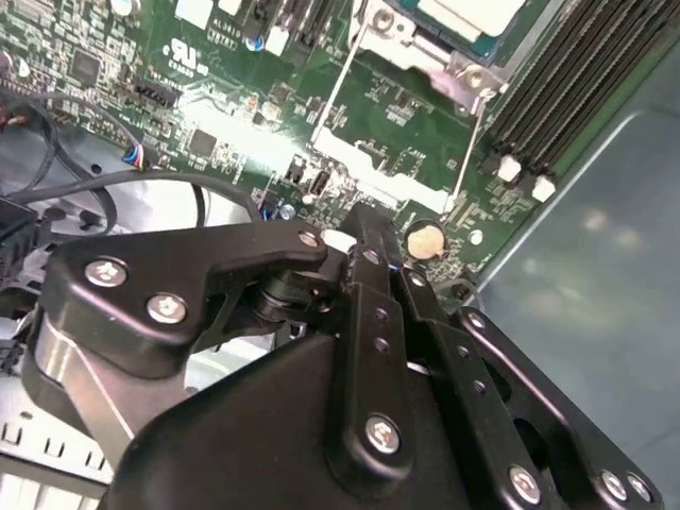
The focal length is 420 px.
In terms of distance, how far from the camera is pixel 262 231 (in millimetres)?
106

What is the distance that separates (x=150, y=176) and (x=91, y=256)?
0.487 ft

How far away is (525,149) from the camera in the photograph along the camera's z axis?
0.200 m

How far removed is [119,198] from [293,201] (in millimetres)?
102

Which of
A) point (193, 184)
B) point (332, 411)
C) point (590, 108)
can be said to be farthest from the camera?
point (193, 184)

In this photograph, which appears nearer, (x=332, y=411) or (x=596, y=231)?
(x=332, y=411)

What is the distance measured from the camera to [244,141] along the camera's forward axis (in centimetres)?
20.5

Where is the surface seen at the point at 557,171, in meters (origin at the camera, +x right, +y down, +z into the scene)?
(0.109, -0.040, 0.208)

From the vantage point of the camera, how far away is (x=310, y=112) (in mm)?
197

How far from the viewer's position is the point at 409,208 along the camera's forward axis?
0.221m

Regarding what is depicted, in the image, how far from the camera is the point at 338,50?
184 millimetres

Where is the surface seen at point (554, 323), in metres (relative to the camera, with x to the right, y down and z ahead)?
(0.092, 0.030, 0.178)

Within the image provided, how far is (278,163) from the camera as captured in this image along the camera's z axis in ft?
0.690

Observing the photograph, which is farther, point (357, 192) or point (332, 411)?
point (357, 192)

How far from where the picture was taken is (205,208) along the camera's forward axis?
0.237 m

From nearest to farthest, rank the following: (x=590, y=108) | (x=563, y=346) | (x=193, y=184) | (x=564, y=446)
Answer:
(x=564, y=446), (x=563, y=346), (x=590, y=108), (x=193, y=184)

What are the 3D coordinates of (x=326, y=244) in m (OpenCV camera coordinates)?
(-0.004, -0.002, 0.128)

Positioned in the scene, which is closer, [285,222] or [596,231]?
[285,222]

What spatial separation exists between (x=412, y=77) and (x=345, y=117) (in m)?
0.035

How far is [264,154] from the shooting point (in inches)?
8.20

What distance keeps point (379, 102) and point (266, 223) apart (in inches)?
4.38

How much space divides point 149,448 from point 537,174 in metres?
0.197

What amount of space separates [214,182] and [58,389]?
0.481 feet
